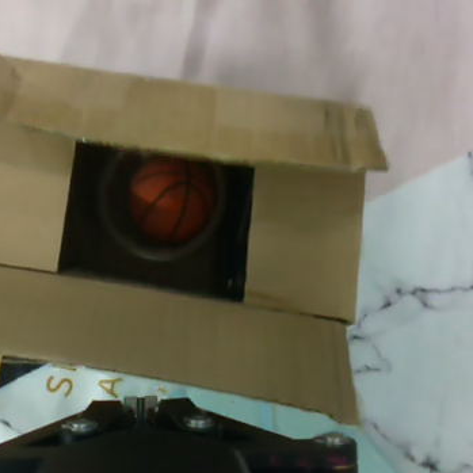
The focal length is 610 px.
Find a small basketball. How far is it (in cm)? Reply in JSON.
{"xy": [172, 184], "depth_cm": 39.1}
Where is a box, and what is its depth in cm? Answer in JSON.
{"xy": [251, 343], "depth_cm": 30.3}
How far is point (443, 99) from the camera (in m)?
0.447
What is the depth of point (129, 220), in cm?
40.1
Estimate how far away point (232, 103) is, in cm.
30.7
